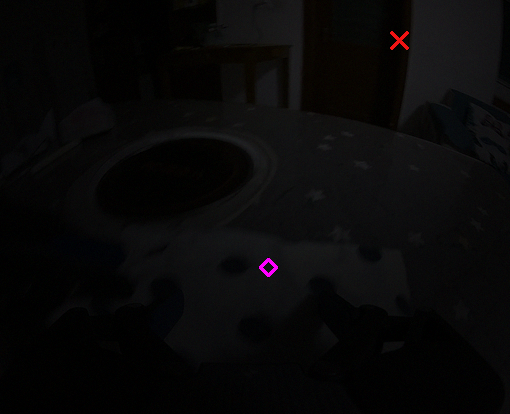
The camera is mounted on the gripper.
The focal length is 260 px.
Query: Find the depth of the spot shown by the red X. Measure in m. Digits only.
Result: 1.596
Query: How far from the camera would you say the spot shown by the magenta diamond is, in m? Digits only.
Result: 0.175
